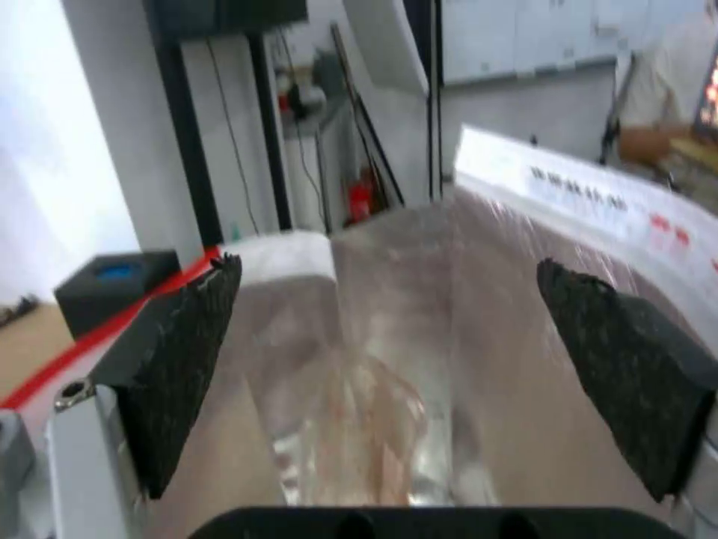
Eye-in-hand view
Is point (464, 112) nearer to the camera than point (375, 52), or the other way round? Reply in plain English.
From the camera's viewpoint, the closer of point (375, 52) and point (464, 112) is point (375, 52).
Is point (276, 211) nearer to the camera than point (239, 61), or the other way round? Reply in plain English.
From the camera's viewpoint, the closer of point (239, 61) and point (276, 211) is point (239, 61).
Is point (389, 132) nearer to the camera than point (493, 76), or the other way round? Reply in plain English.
From the camera's viewpoint, the closer of point (493, 76) and point (389, 132) is point (493, 76).
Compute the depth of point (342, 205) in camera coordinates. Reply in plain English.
Point (342, 205) lies at roughly 2.58 meters from the camera.
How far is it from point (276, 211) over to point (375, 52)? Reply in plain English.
In the real scene, point (276, 211) and point (375, 52) are separated by 0.74 meters, point to point.
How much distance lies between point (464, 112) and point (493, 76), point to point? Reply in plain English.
The distance from point (464, 112) to point (493, 76) is 0.33 meters.
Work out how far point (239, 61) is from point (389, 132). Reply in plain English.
Between point (239, 61) and point (389, 132), the distance is 1.84 meters.
